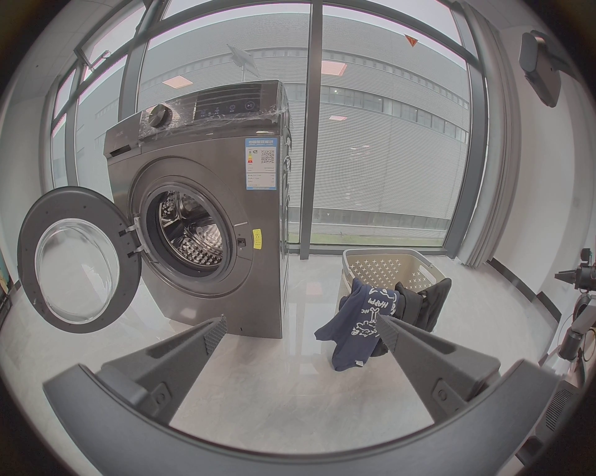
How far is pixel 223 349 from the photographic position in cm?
53.7

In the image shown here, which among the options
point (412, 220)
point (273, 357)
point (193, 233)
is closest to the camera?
point (273, 357)

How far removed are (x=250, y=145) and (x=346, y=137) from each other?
2.944ft

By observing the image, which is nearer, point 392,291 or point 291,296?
point 392,291

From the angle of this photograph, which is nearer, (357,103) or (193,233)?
(193,233)

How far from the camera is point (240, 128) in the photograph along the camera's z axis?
0.914 ft

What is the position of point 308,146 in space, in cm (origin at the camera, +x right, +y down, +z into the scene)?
(6.0, -52.1, 84.3)

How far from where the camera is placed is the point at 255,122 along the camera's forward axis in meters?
0.273

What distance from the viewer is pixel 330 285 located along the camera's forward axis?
93.1 centimetres

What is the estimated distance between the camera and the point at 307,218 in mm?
1040

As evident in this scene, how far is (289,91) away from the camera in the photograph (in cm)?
78.7

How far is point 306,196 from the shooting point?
973mm

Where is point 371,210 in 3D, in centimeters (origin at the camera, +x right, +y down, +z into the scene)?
(56.6, -21.0, 117.3)

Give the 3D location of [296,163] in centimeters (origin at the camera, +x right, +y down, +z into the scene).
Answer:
(-1.2, -46.8, 96.5)

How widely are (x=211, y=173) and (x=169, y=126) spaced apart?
0.526ft

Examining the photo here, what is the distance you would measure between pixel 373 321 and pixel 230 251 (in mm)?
440

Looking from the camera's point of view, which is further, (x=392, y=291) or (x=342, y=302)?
(x=342, y=302)

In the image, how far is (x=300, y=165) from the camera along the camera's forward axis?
96.8cm

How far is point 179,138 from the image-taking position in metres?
0.279

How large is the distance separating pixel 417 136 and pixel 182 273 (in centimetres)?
161.0

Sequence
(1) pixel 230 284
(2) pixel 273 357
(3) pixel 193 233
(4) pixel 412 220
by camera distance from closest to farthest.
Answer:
(1) pixel 230 284 < (2) pixel 273 357 < (3) pixel 193 233 < (4) pixel 412 220

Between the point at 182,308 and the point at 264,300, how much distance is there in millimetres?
383

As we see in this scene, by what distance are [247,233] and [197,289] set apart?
12.20 inches
